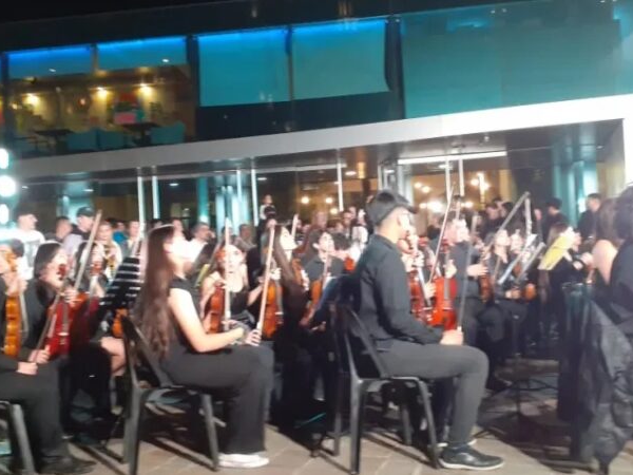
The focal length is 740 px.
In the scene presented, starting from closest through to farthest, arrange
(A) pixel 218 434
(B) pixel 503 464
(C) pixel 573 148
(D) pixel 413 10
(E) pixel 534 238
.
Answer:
(B) pixel 503 464 < (A) pixel 218 434 < (E) pixel 534 238 < (C) pixel 573 148 < (D) pixel 413 10

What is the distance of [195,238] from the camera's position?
307 inches

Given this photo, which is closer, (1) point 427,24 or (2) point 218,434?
(2) point 218,434

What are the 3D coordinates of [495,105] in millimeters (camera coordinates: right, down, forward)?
(2825, -2093, 11662)

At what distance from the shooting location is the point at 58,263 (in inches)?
201

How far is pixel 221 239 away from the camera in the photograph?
666 centimetres

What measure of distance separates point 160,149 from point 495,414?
311 inches

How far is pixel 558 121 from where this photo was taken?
9250 mm

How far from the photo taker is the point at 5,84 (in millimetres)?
15575

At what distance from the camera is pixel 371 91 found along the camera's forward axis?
1323 cm

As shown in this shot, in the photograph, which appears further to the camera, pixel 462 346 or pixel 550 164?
pixel 550 164

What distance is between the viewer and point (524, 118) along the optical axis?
946 cm

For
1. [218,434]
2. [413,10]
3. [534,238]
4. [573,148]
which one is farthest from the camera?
[413,10]

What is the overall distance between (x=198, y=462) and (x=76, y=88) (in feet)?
40.9

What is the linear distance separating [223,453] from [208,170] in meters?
8.83

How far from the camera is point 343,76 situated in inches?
532

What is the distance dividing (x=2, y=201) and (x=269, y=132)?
18.5 ft

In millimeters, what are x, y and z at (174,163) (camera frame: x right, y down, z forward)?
(-2293, -1202, 11868)

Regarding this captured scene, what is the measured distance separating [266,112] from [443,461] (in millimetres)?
10263

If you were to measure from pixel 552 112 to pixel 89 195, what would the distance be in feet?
29.5

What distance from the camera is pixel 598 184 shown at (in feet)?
40.2

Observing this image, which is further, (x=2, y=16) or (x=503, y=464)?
(x=2, y=16)

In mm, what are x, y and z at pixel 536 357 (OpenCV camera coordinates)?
(2260, 1231, 7590)
